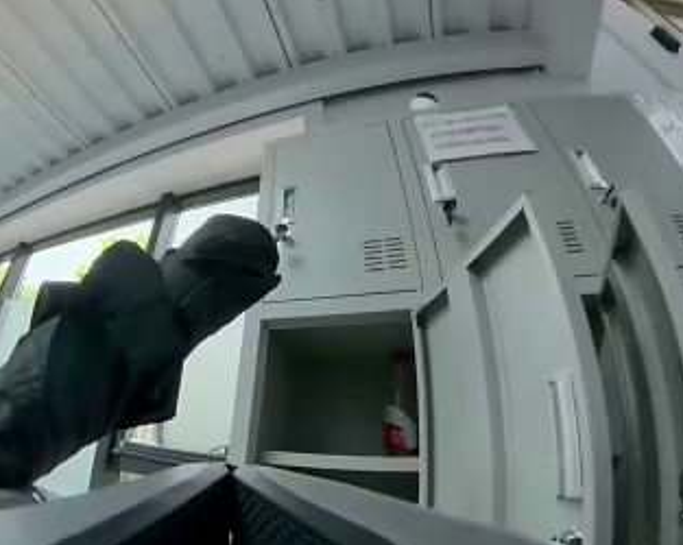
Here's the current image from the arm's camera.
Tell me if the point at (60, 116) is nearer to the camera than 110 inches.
yes
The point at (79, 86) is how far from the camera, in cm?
139.0 centimetres
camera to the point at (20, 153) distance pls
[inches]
63.1 inches
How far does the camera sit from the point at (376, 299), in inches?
20.6 inches
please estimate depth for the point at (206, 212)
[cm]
186.4 centimetres
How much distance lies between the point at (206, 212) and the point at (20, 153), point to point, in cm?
156.4 centimetres
